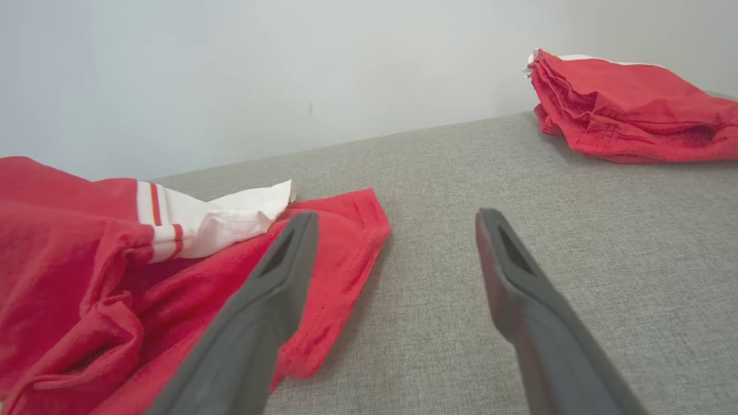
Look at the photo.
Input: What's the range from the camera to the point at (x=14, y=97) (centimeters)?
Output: about 58.3 cm
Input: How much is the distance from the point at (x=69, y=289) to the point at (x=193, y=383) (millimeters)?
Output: about 161 mm
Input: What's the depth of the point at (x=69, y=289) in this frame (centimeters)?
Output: about 18.5 cm
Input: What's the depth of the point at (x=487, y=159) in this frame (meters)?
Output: about 0.313 m
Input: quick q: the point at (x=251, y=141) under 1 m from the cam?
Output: yes
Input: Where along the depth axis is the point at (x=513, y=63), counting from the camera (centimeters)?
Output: about 51.6 cm
